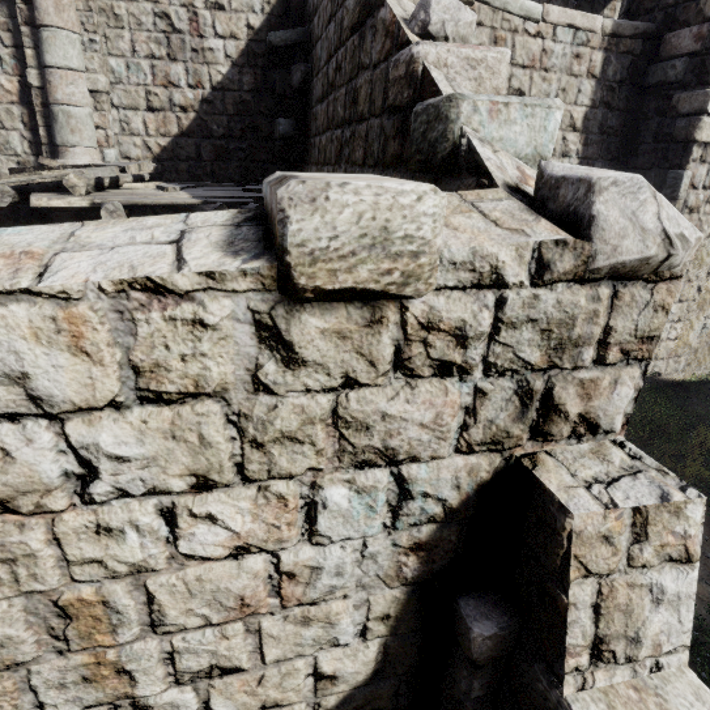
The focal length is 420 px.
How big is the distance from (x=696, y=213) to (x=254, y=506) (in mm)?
9083

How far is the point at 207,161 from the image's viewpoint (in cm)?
956

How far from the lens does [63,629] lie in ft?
6.98

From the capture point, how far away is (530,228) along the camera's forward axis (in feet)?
6.42

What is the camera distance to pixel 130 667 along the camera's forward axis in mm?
2347

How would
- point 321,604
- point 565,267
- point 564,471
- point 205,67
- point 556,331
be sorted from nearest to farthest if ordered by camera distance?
1. point 565,267
2. point 556,331
3. point 564,471
4. point 321,604
5. point 205,67

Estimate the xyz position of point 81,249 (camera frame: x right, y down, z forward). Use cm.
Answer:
(-110, -43, 169)

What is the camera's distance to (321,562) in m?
2.37

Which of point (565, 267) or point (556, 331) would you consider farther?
point (556, 331)

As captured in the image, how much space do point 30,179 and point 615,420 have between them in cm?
705

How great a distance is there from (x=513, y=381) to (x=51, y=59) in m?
10.3

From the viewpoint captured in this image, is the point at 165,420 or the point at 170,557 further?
the point at 170,557

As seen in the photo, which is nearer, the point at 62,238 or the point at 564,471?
the point at 62,238

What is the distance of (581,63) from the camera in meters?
6.89

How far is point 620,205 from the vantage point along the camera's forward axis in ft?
6.27

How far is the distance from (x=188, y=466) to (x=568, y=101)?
8.37m

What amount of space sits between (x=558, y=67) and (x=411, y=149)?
5548mm

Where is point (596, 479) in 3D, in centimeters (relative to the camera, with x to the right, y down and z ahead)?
(129, 66, 222)

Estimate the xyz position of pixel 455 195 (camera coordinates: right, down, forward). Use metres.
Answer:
(0.55, -0.87, 2.26)

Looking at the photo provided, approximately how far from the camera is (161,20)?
8376 mm

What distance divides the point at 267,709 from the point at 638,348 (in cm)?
323

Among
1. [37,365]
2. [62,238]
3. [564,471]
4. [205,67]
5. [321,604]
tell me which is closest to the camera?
[37,365]

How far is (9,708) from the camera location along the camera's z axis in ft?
7.40
